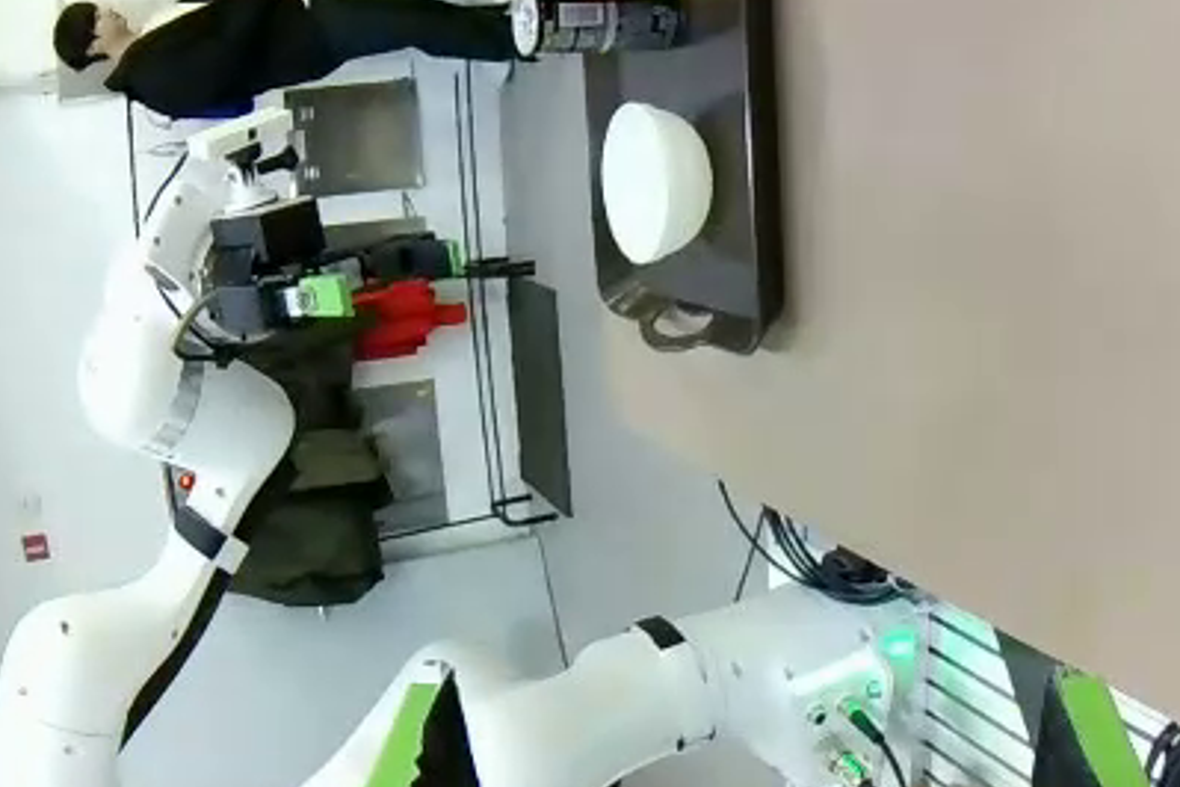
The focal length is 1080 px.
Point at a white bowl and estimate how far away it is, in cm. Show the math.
Position in the image: (655, 167)
Edge pixels: (656, 107), (656, 258)
Apparent size = 258 - 107 = 151 px
Physical size ~ 10.2 cm
Depth = focal length * physical size / apparent size = 1080 * 10.2 / 151 = 73.0 cm
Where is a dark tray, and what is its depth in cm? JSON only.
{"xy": [714, 294], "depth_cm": 77.2}
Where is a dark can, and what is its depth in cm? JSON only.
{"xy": [590, 22], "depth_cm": 69.4}
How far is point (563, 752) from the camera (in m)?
0.80
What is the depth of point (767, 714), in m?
0.88
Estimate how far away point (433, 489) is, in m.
4.35
